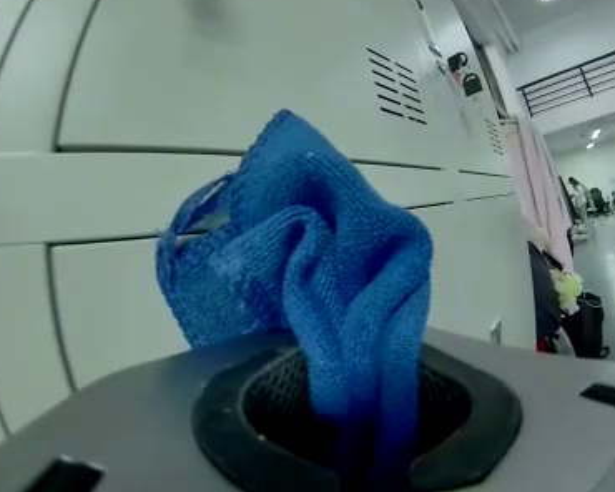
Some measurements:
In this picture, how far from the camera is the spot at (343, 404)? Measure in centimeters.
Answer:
7.6
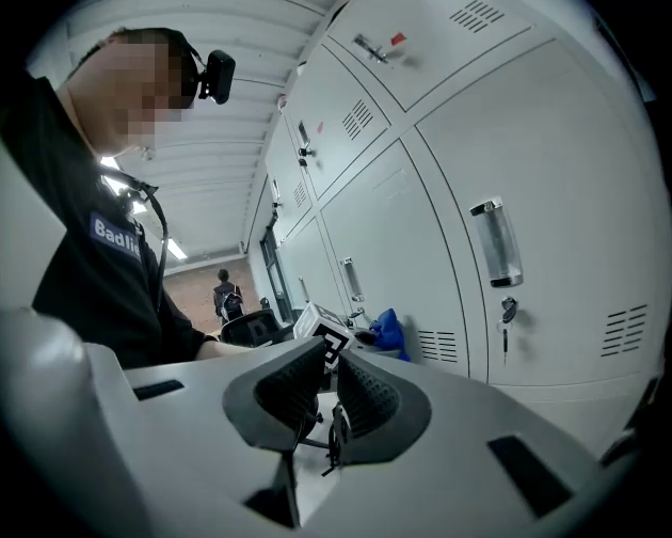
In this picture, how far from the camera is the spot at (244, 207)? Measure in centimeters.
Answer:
277.0
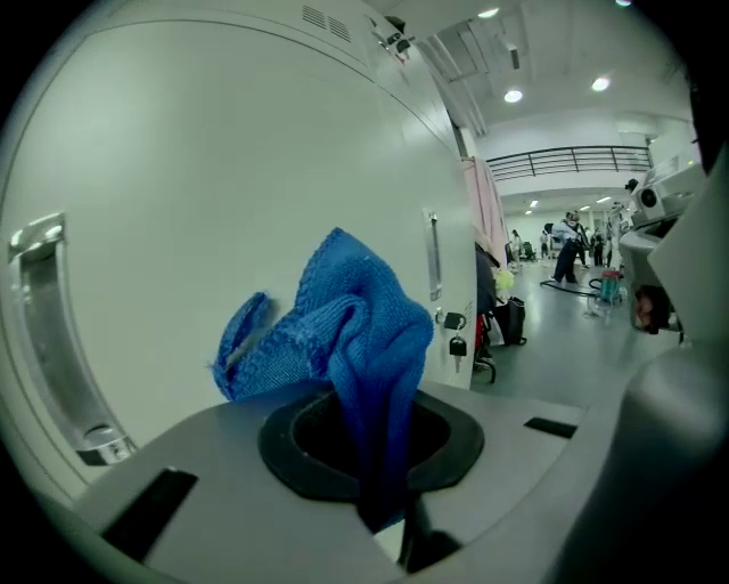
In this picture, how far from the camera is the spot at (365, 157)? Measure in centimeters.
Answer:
11.2
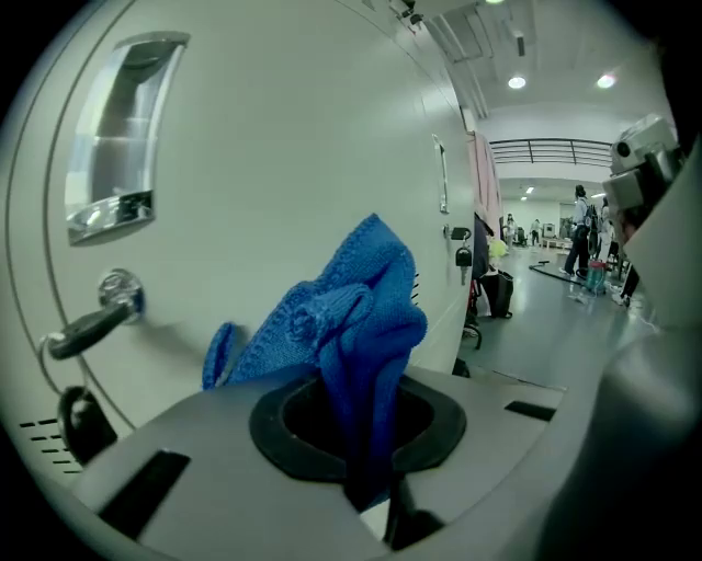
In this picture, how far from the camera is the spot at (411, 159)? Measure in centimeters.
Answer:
13.4
